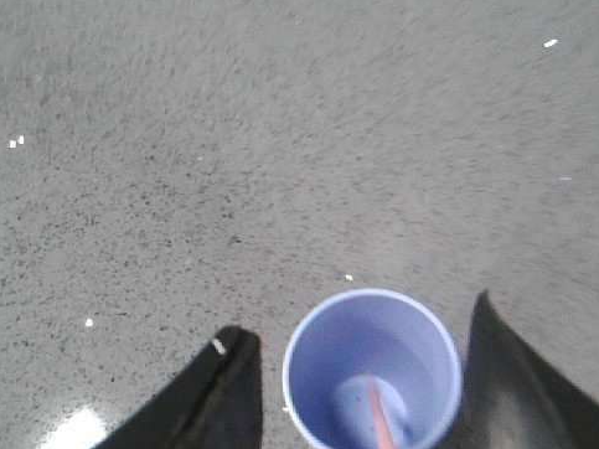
**Question:** Report the chopstick at (386, 438)'s offset above or below the gripper's aim line in the gripper's frame.
[A] up 0.111 m
[B] down 0.111 m
**Answer:** B

**Question:** Right or left: which way to slide the gripper toward the cup at (330, 361)?
[A] left
[B] right
**Answer:** A

**Question:** left/right distance from the fingertips to the chopstick at (386, 438)
**Answer:** Right 0.011 m

**Question:** Along the approach direction, how far is the chopstick at (386, 438) past the fingertips?
[A] 0.049 m
[B] 0.105 m
[C] 0.023 m
**Answer:** B

**Question:** In gripper-forward terms, how far away is the cup at (330, 361) from the tips?
[A] 0.177 m
[B] 0.057 m
[C] 0.100 m
**Answer:** A

